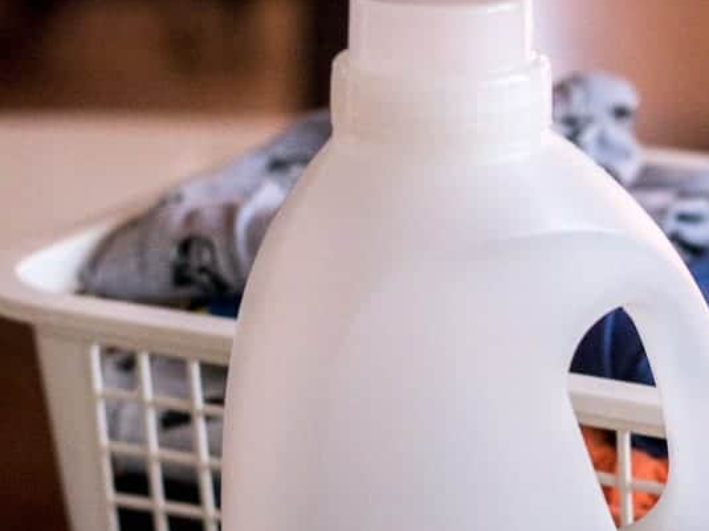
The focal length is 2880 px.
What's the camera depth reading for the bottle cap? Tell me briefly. 75.2 centimeters, roughly.
